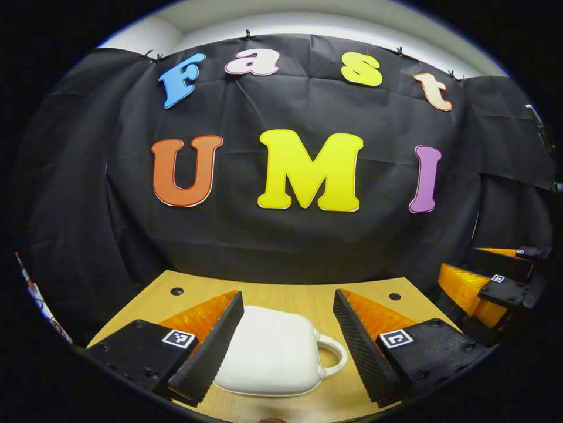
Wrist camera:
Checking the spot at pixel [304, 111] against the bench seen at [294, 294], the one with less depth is the spot at pixel [304, 111].
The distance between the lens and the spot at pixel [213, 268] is 692 mm.
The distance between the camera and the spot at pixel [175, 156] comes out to 607 mm.
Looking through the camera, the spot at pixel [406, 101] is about 496 mm away.
